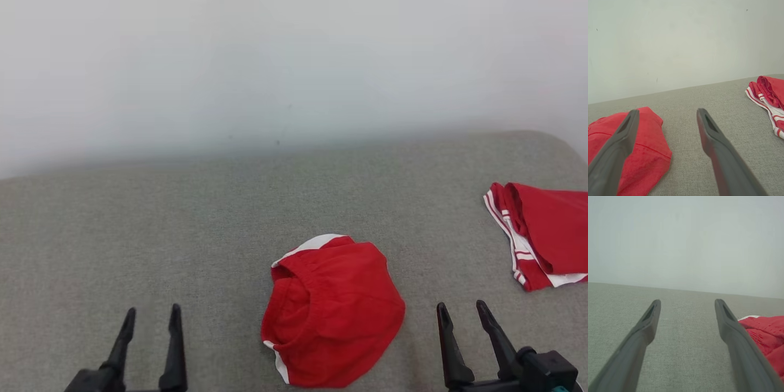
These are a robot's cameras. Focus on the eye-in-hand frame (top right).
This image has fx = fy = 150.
Query: Which sits further from the lens, the garment at (647, 161) or the surface at (603, 112)? Answer in JSON.
Result: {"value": "surface at (603, 112)"}
Query: How far is the surface at (603, 112) away from the garment at (647, 161) (millimeters)? Answer in JSON.
Result: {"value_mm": 280}
Query: The surface at (654, 162) nearer to the lens than the surface at (725, 43)? Answer in JSON.
Result: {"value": true}
Query: How far are the surface at (628, 56) and the surface at (672, 77) from each other (millimeters)? Answer in JSON.
Result: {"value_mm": 204}
